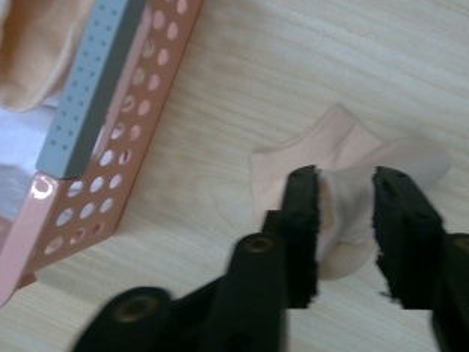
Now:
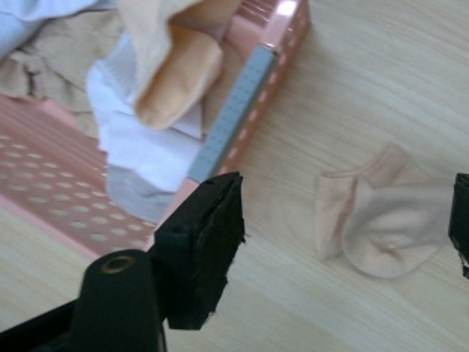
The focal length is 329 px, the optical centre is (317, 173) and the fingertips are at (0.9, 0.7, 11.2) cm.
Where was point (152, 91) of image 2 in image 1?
[10, 61]
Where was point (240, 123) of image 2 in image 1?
[117, 90]
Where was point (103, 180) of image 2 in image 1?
out of view
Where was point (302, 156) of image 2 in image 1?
[228, 128]
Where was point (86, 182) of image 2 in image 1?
out of view
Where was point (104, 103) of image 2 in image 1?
out of view
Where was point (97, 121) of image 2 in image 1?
out of view
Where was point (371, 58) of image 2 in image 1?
out of view
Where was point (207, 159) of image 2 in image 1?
[61, 144]
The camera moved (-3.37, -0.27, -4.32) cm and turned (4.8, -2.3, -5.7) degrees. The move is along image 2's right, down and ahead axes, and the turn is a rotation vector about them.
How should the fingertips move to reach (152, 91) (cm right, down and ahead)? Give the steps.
In image 1: (10, 61)
Lens distortion: small
Corrected for the turn = (10, 61) rotated by (-4.8, 2.3, 5.7) degrees = (52, 67)
Disparity in x = 52 - 152 = -100 px
Pixels from centre = 52 - 317 = -265 px
Depth = (focal length * move right - pixels from centre * move ahead) / disparity = (329 * (-3.37) - (-265) * (-4.32)) / (-100) = (-1108.73 - 1144.8) / (-100) = -2253.53 / (-100) = 22.5 cm
Right of the camera = (x - centre x) * depth / focal length = (152 - 317) * 22.5 / 329 = -11.3 cm
Down from the camera = (y - centre y) * depth / focal length = (91 - 173) * 22.5 / 329 = -5.6 cm
Offset = (right, down, depth) - fingertips = (-11.3, -5.6, 22.5) - (0.9, 0.7, 11.2) = (-12.2, -6.3, 11.3) cm
Between the fingers? no
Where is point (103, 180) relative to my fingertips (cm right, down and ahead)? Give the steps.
In image 1: out of view, so can't triangulate
Estimated depth ~ 26.1 cm
Right of the camera ~ -17.2 cm
Down from the camera ~ 0.6 cm
Offset = (right, down, depth) - fingertips = (-17.2, 0.6, 26.1) - (0.9, 0.7, 11.2) = (-18.1, -0.1, 14.9) cm
Between the fingers? no
